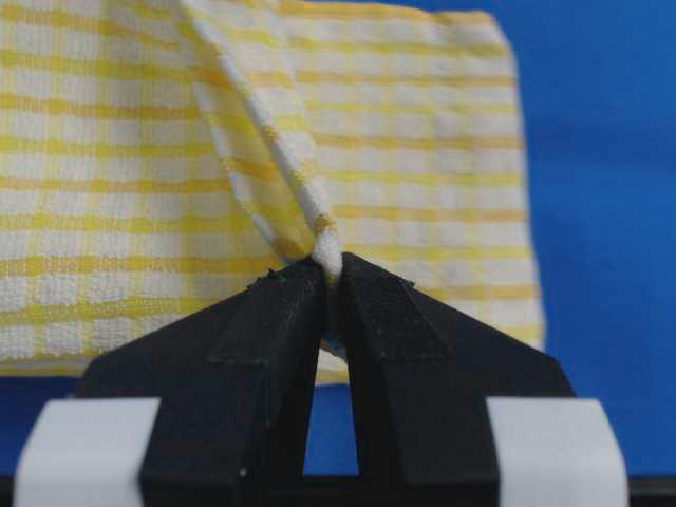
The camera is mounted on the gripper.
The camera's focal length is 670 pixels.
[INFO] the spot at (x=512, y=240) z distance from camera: 213 millimeters
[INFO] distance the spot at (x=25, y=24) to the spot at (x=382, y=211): 128 millimeters
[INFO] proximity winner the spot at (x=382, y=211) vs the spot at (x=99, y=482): the spot at (x=99, y=482)
